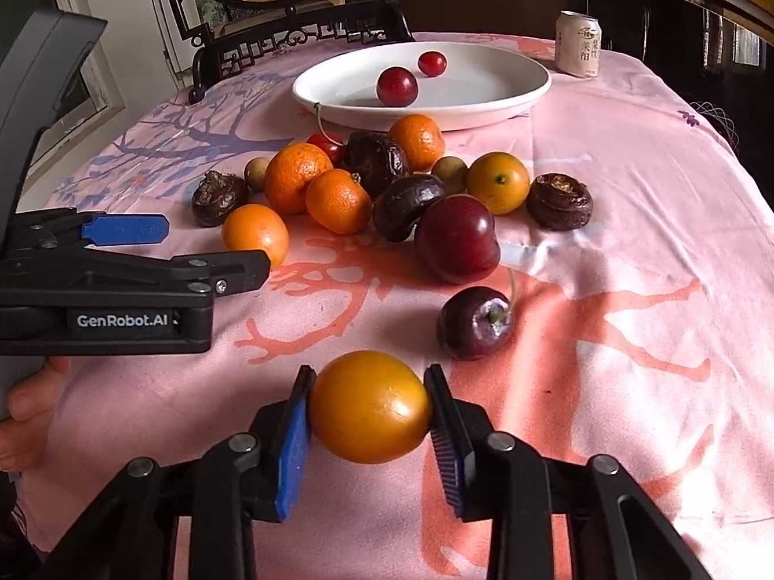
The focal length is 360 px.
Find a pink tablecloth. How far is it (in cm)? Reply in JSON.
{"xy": [639, 429], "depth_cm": 10.1}
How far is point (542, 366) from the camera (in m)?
0.130
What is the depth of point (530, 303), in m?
0.151
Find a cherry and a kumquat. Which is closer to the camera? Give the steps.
Cherry: pixel (474, 323), depth ≈ 12.5 cm
Kumquat: pixel (370, 405), depth ≈ 9.5 cm
Depths: 9.5 < 12.5
Closer: kumquat
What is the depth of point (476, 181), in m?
0.182
